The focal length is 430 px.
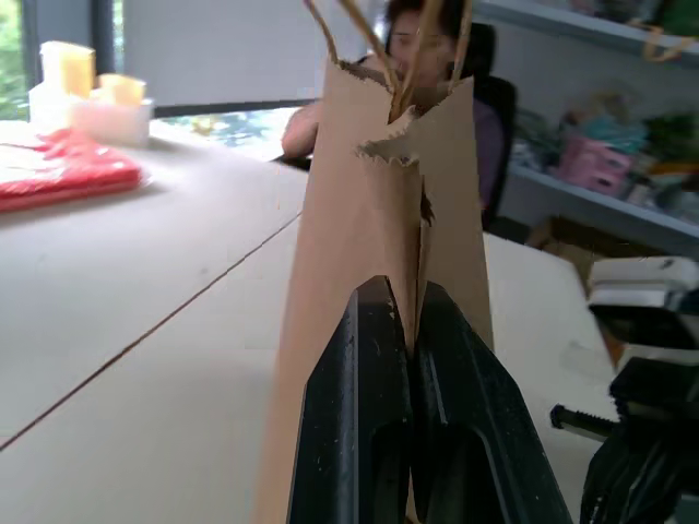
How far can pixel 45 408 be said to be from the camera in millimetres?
237

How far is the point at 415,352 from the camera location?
0.067 m

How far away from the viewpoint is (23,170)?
43.2 cm

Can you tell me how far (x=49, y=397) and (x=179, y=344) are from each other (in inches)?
3.28

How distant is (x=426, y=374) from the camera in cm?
6.3

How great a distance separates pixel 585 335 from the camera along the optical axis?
472 mm

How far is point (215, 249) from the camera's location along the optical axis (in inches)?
17.12

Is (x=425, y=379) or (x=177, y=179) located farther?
(x=177, y=179)

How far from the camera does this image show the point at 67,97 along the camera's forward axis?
0.586 m

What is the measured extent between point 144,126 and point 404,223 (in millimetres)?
694

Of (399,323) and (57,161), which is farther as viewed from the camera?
(57,161)

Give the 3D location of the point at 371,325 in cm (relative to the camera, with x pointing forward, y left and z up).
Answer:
(6.8, -0.4, -1.0)

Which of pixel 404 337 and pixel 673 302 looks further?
pixel 673 302

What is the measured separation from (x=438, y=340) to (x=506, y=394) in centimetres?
1.3

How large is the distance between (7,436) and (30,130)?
471mm

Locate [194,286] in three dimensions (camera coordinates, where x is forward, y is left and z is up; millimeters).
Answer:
(371, 134, -21)

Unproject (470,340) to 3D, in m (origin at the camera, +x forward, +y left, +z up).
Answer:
(0.068, -0.019, -0.012)

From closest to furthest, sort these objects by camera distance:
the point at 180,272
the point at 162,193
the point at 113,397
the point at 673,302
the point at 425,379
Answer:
the point at 425,379, the point at 673,302, the point at 113,397, the point at 180,272, the point at 162,193

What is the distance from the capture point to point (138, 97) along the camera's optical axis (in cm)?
63.8

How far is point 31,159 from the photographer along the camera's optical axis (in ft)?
1.515

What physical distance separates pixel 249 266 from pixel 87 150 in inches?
11.68

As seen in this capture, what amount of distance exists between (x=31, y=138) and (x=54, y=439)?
0.448 metres

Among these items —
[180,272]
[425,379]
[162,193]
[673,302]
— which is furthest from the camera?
[162,193]
